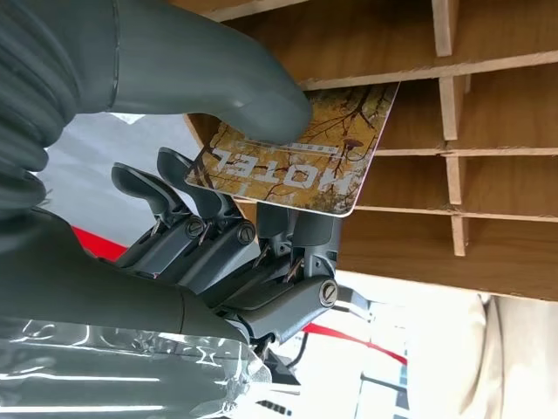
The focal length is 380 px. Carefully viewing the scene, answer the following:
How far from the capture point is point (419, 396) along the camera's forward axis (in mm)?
505

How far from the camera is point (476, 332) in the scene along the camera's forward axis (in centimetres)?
51.1

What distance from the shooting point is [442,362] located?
506 millimetres

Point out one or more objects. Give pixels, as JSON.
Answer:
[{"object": "brown patterned hotel card", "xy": [302, 157]}]

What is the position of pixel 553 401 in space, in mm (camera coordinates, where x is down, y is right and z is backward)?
(255, 363, -469)

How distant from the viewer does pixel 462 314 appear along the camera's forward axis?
520 millimetres

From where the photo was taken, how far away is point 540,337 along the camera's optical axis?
0.497 meters

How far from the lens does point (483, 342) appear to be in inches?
20.04

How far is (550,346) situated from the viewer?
492 mm

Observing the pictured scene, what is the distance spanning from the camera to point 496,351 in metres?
0.496
